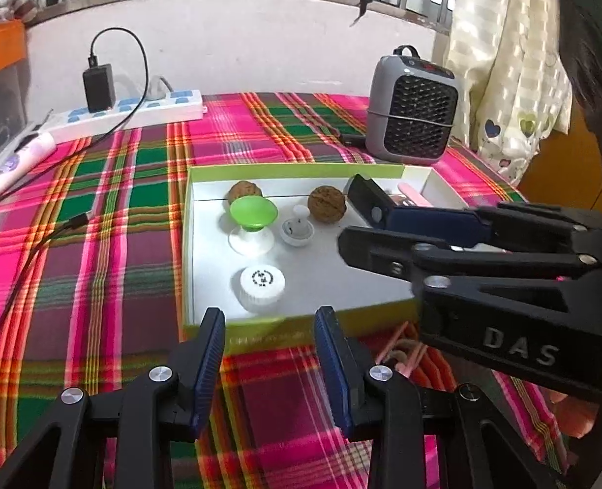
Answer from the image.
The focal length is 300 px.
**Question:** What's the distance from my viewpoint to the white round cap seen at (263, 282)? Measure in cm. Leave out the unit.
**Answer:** 17.6

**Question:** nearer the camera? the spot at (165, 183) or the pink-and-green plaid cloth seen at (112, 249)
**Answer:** pink-and-green plaid cloth seen at (112, 249)

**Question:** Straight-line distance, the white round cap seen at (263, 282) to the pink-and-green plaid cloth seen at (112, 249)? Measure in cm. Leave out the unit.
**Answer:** 12.4

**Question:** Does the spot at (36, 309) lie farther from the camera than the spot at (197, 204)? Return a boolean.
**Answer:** False

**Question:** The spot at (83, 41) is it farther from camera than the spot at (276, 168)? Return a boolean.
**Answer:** True

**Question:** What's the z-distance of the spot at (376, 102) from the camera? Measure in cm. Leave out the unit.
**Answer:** 30.8

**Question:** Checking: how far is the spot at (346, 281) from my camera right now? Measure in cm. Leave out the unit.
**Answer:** 21.1

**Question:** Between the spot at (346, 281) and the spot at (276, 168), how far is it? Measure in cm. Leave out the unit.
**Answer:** 10.9

